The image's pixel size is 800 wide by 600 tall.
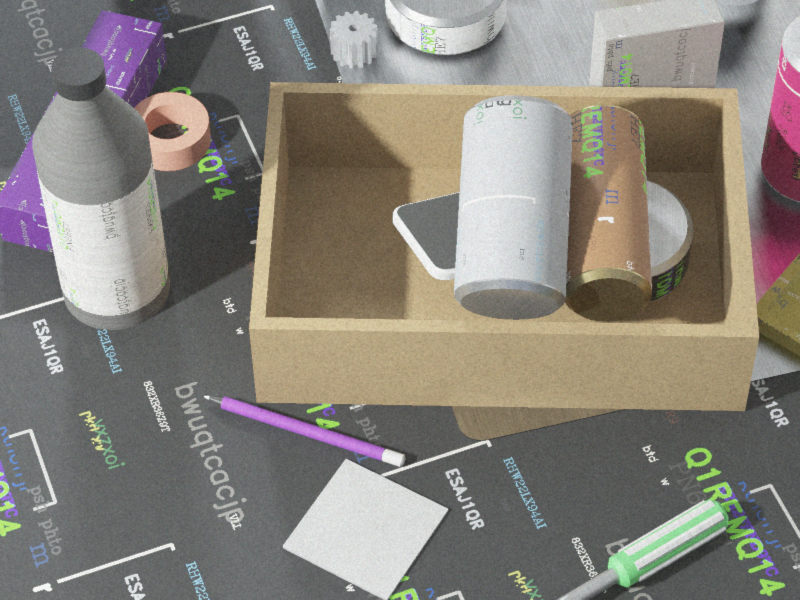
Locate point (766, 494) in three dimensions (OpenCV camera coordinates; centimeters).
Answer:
(21.9, 11.6, 133.6)

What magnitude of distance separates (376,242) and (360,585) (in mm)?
256

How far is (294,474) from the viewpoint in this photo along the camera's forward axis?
53.07 inches

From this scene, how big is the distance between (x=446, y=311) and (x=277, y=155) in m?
0.145

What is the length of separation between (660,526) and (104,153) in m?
0.390

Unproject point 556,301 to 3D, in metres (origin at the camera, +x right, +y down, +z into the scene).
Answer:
(0.092, 0.001, 1.313)

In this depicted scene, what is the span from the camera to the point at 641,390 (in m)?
1.358

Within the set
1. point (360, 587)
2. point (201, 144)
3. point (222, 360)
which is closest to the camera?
point (360, 587)

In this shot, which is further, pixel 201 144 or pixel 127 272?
pixel 201 144

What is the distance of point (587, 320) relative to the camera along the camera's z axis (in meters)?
1.412

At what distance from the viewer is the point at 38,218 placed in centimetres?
143.1

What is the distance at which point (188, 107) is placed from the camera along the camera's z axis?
1.508 m

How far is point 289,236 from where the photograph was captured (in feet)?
4.780

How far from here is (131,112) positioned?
1.319 m

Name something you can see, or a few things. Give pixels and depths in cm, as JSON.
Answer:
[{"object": "tile", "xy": [366, 529], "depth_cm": 132.1}, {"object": "pen", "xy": [309, 430], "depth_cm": 135.9}]

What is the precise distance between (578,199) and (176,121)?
0.317m

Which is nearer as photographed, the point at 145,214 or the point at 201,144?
the point at 145,214

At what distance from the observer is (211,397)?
1.377 metres
